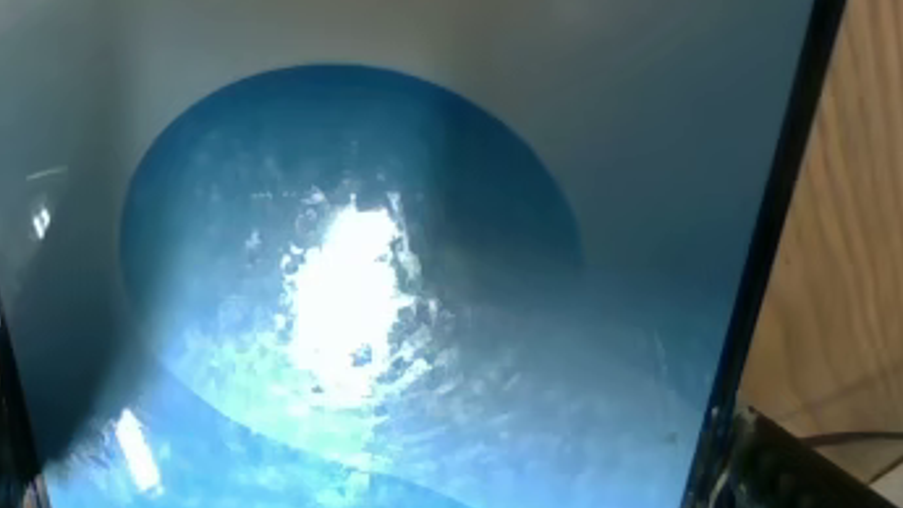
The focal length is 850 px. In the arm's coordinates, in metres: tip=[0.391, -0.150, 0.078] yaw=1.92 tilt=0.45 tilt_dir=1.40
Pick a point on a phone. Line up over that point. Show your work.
Phone: pixel (362, 176)
Spot straight below the gripper: (358, 451)
Offset right in the image ~ 0.003 m
Offset up in the image ~ 0.036 m
Image right, in the arm's axes = (cos(yaw), sin(yaw)) = (cos(1.92), sin(1.92)) = (-0.342, 0.940)
Image up, in the arm's axes = (-sin(yaw), cos(yaw)) = (-0.940, -0.342)
Move = offset right * image right + offset up * image up = 0.003 * (-0.342, 0.940) + 0.036 * (-0.940, -0.342) = (-0.035, -0.009) m
New position = tip + move = (0.391, -0.150) + (-0.035, -0.009) = (0.356, -0.159) m
Length of the move = sqrt((-0.035)**2 + (-0.009)**2) = 0.036 m
Lined up already (within 0.02 m)? 0.036 >= 0.02, so no
